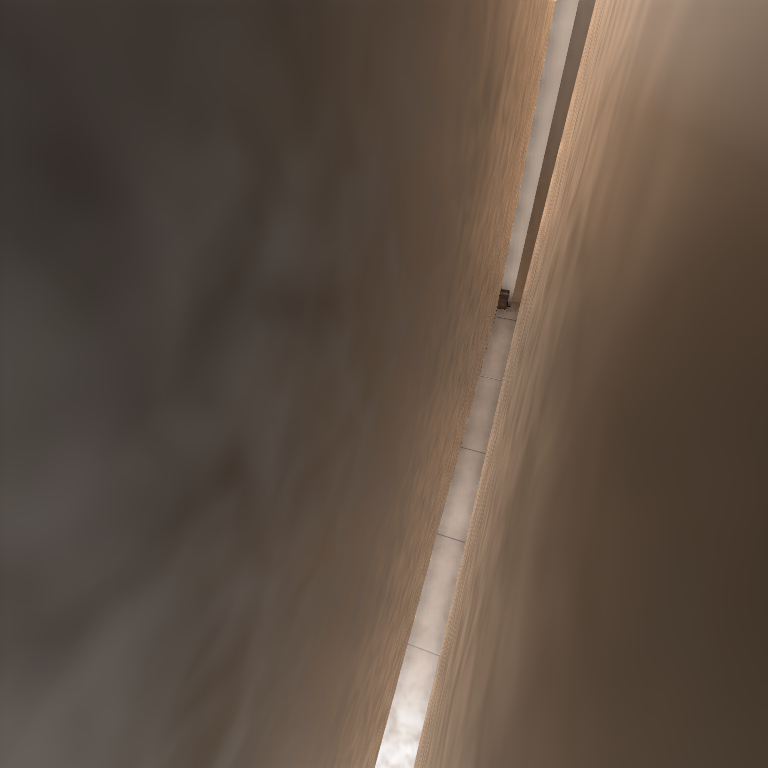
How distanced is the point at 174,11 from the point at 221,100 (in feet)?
0.078

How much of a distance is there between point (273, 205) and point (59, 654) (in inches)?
6.24

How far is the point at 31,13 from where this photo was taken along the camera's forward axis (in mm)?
82

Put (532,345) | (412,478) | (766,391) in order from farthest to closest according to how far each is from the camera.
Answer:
(412,478)
(532,345)
(766,391)

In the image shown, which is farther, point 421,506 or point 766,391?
point 421,506

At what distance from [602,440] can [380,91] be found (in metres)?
0.236

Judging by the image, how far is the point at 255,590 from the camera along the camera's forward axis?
9.26 inches

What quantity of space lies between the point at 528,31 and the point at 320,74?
37.10 inches

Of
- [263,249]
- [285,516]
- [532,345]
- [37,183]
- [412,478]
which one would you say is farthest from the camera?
[412,478]

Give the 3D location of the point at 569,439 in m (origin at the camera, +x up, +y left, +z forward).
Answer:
(-0.016, -0.053, 0.126)

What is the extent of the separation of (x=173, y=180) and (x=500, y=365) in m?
2.281

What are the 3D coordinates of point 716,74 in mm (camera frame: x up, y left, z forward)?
(52, -56, 74)

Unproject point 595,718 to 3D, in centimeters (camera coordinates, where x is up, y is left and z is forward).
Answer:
(-4.6, -2.9, 6.1)

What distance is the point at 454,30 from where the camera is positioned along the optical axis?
1.176 feet

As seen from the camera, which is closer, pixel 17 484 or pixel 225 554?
pixel 17 484

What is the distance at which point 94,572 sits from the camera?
0.127 metres

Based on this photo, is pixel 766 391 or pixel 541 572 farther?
pixel 541 572

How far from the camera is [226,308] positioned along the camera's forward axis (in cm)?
15.7

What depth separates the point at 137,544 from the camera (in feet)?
0.462

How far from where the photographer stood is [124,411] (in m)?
0.124

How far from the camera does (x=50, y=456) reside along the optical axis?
106mm

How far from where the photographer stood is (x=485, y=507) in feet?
1.998

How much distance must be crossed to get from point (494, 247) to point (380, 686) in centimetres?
117.9
